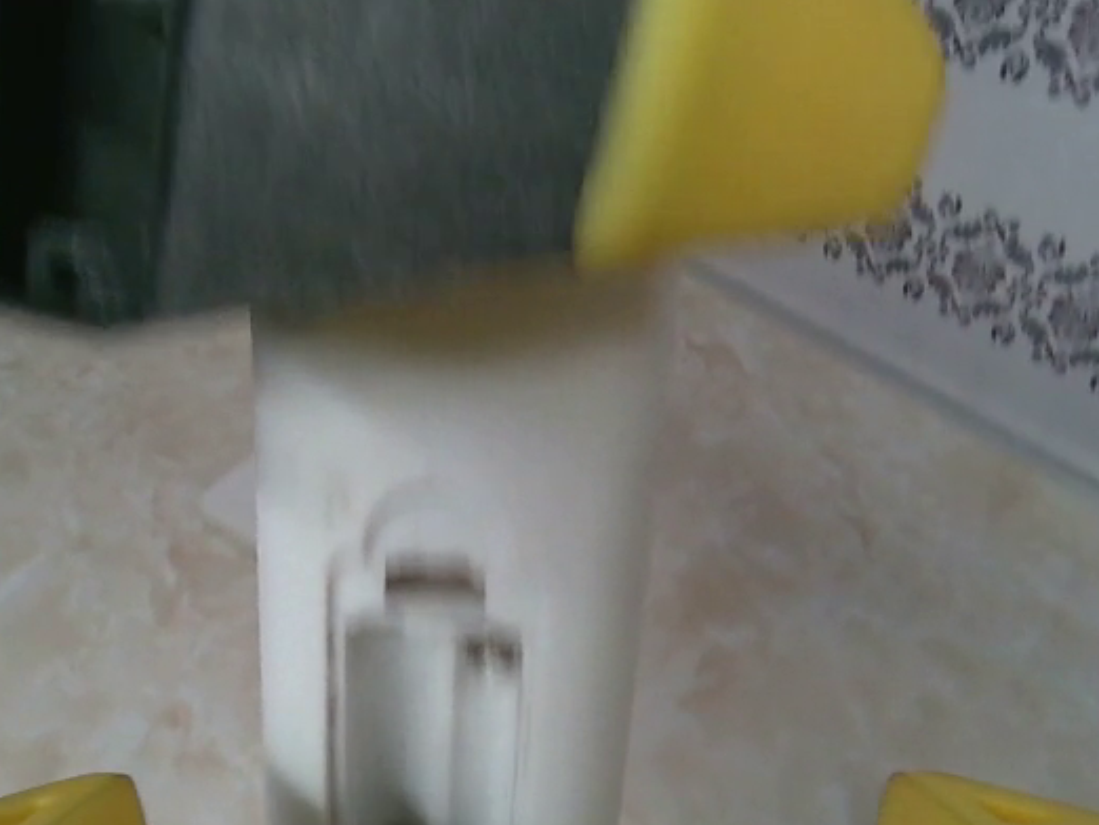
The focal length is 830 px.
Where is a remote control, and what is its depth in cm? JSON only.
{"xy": [445, 621], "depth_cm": 9.5}
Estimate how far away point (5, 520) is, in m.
0.438
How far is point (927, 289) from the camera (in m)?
0.514
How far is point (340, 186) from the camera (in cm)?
6.3
